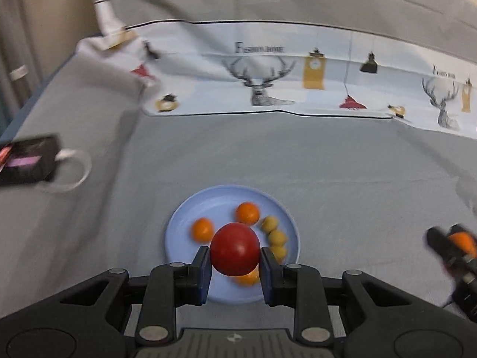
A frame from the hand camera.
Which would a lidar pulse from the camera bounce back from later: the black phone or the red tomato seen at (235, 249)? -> The black phone.
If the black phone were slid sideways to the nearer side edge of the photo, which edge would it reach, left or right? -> Left.
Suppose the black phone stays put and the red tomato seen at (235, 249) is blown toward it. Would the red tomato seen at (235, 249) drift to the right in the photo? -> No.
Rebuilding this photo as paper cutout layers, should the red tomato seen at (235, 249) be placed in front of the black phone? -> Yes.
